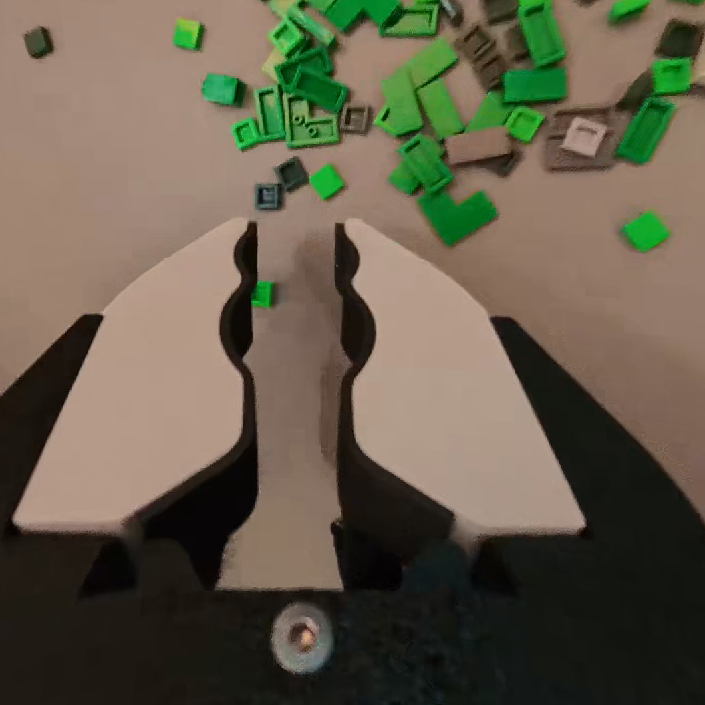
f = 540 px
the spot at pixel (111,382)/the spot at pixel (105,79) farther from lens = spot at pixel (105,79)
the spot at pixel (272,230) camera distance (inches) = 6.4
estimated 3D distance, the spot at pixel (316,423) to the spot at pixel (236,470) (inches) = 4.1
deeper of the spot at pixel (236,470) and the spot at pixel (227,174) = spot at pixel (227,174)
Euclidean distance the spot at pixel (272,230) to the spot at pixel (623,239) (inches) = 3.9
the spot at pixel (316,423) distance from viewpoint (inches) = 7.0
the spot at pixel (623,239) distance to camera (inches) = 5.9
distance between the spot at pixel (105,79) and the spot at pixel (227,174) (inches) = 2.1
